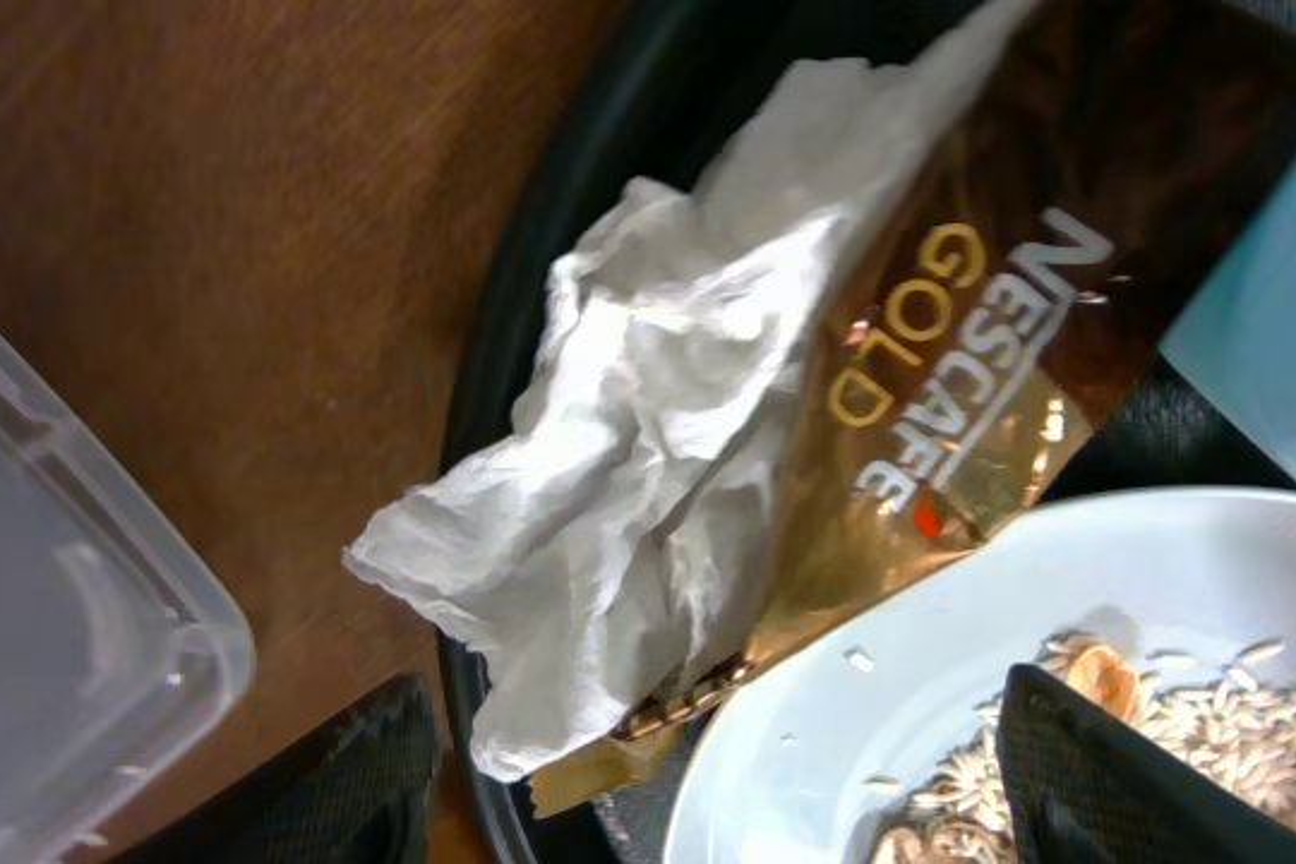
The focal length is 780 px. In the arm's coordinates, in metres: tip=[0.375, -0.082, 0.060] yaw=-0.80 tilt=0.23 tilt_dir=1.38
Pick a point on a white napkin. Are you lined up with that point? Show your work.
White napkin: pixel (574, 553)
Where the gripper would land: (738, 619)
Error right in the image ≈ -0.029 m
Error up in the image ≈ 0.005 m
Image right, in the arm's axes = (cos(yaw), sin(yaw)) = (cos(-0.80), sin(-0.80)) = (0.697, -0.717)
Image up, in the arm's axes = (-sin(yaw), cos(yaw)) = (0.717, 0.697)
Move = error right * image right + error up * image up = -0.029 * (0.697, -0.717) + 0.005 * (0.717, 0.697) = (-0.017, 0.024) m
New position = tip + move = (0.375, -0.082) + (-0.017, 0.024) = (0.358, -0.058) m
Length of the move = sqrt((-0.017)^2 + 0.024^2) = 0.029 m
Lined up (within 0.02 m)? 0.029 >= 0.02, so no
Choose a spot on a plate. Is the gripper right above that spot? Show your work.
Plate: pixel (1198, 572)
Where the gripper would land: (738, 619)
Error right in the image ≈ 0.082 m
Error up in the image ≈ -0.006 m (as if seen from straight overhead; perspective puts the point's pixel above the landing spot)
Image right, in the arm's axes = (cos(yaw), sin(yaw)) = (cos(-0.80), sin(-0.80)) = (0.697, -0.717)
Image up, in the arm's axes = (-sin(yaw), cos(yaw)) = (0.717, 0.697)
Move = error right * image right + error up * image up = 0.082 * (0.697, -0.717) + (-0.006) * (0.717, 0.697) = (0.053, -0.063) m
New position = tip + move = (0.375, -0.082) + (0.053, -0.063) = (0.428, -0.145) m
Length of the move = sqrt(0.053^2 + (-0.063)^2) = 0.082 m
Lined up (within 0.02 m)? 0.082 >= 0.02, so no
